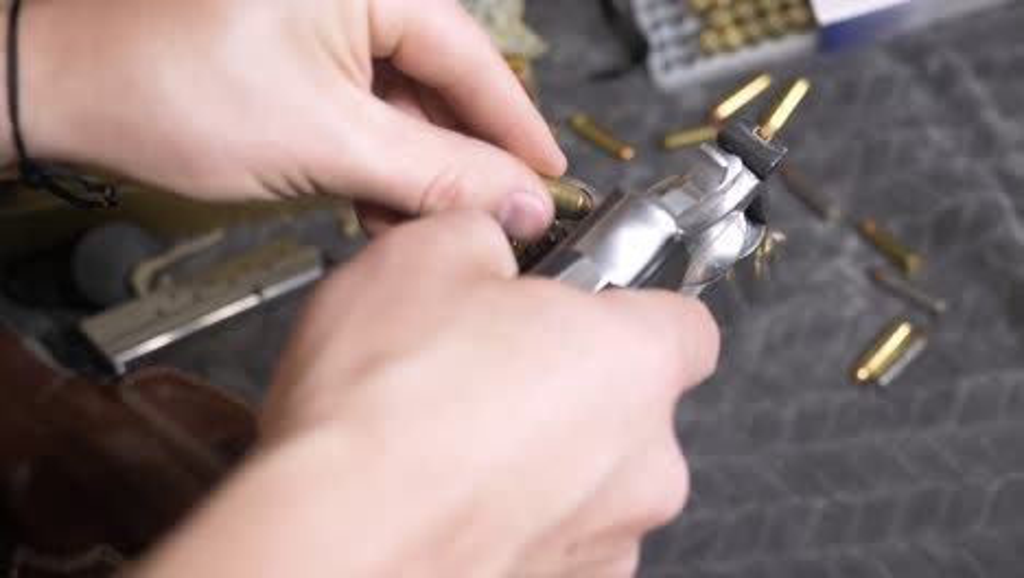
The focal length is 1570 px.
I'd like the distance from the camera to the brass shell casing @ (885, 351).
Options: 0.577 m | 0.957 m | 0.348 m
0.577 m

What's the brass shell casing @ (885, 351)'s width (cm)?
1.1 cm.

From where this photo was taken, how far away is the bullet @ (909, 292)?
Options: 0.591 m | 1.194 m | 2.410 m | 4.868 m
0.591 m

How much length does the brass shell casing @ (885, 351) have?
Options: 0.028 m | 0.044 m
0.028 m

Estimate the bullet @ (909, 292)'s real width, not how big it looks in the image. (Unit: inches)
0.3 in.

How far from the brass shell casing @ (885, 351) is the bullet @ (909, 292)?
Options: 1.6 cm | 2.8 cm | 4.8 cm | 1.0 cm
2.8 cm

